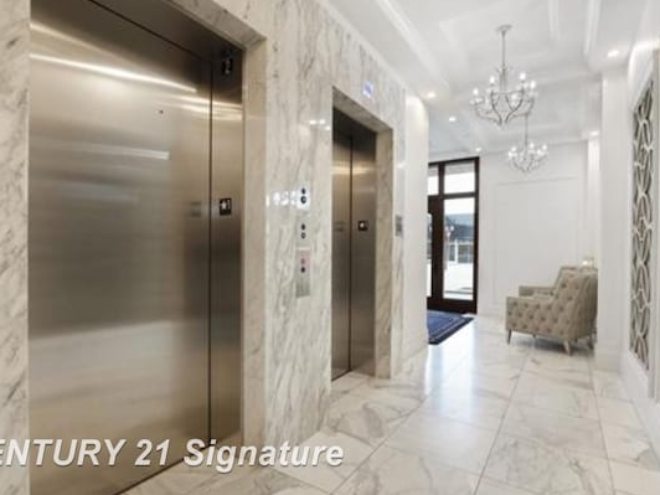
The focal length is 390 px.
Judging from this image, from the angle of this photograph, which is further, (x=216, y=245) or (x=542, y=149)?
(x=542, y=149)

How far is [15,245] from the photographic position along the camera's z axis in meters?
1.33

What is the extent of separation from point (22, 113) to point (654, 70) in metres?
4.04

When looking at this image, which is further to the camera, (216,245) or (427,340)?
(427,340)

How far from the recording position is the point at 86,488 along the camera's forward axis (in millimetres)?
1963

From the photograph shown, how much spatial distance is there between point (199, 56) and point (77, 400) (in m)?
2.18

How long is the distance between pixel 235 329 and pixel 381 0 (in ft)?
9.40

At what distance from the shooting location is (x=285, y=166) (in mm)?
2598

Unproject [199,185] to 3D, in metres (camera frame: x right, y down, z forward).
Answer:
(-0.87, -0.41, 2.52)

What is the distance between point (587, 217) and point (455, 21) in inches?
201

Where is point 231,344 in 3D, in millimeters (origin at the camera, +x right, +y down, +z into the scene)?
(-676, 659, 2619)

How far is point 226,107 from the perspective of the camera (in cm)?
258

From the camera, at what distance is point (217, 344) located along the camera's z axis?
2605 mm

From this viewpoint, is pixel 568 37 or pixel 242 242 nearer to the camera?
pixel 242 242

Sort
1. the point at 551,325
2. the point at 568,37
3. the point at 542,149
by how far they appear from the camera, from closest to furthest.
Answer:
the point at 568,37, the point at 551,325, the point at 542,149

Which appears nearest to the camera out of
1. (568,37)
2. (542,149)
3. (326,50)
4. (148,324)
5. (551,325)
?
(148,324)

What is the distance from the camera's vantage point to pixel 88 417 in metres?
1.98

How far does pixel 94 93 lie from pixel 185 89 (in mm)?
602

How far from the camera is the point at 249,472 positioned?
2345mm

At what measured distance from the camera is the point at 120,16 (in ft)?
6.84

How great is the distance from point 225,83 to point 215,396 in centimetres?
213

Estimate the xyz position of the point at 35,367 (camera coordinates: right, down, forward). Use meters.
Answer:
(-1.38, 0.56, 1.75)

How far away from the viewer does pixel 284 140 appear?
8.46 feet
